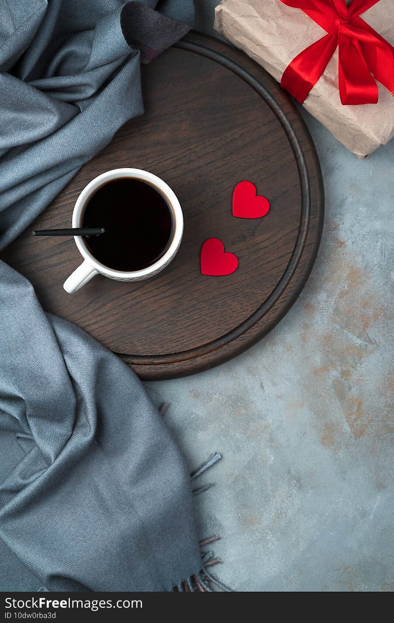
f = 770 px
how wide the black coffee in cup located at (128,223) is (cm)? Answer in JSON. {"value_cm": 7.4}
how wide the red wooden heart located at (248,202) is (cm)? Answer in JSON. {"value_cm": 3.4}
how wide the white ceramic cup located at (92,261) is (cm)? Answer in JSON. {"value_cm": 8.7}
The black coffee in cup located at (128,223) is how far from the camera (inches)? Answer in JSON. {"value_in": 24.5}
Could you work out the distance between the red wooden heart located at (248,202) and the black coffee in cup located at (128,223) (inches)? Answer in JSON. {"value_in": 4.2}
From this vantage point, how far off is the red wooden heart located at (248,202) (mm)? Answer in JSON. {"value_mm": 656}
